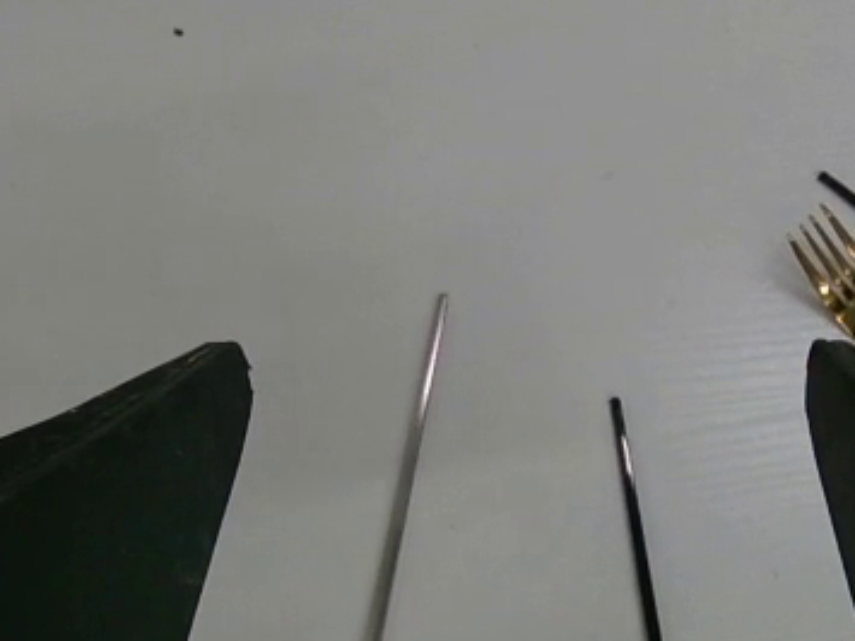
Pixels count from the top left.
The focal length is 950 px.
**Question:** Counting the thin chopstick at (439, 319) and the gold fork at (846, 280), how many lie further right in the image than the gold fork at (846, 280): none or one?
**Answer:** none

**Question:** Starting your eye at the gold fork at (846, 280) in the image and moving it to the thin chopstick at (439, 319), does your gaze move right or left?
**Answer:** left

